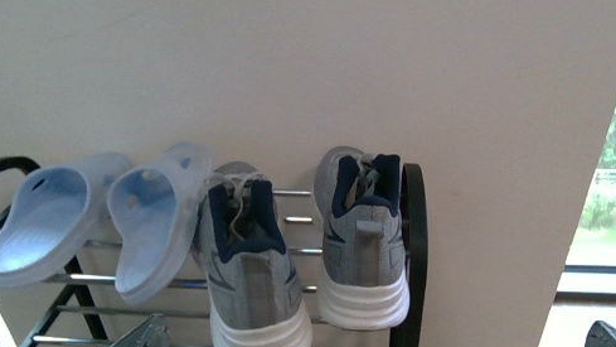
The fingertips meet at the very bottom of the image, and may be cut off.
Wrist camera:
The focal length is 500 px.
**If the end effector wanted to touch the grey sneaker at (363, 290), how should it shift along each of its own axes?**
1.4 cm to the right, 19.5 cm down, 26.3 cm forward

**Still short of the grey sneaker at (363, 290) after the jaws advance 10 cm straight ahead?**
Yes

